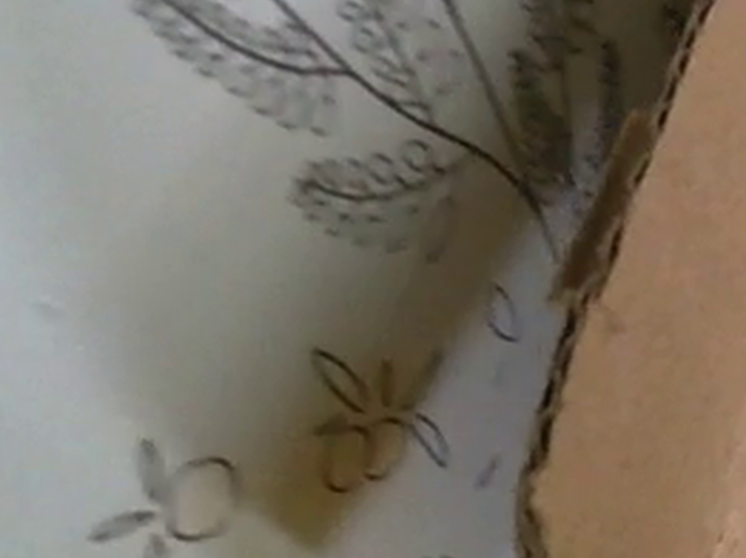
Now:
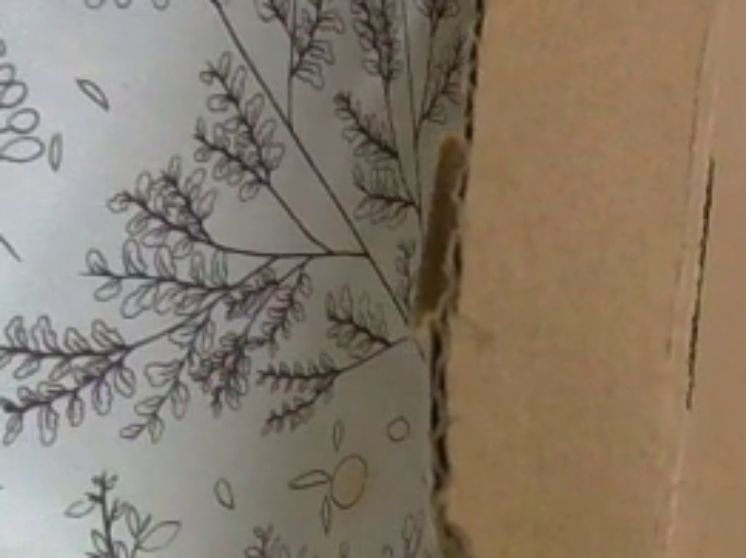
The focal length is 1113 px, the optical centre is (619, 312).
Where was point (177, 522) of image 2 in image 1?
out of view
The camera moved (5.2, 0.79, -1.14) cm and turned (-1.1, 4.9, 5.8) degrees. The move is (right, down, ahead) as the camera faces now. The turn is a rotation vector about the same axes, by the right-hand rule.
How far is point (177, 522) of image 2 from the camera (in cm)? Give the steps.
Match in image 1: out of view, so can't triangulate
Depth ≈ 14.6 cm
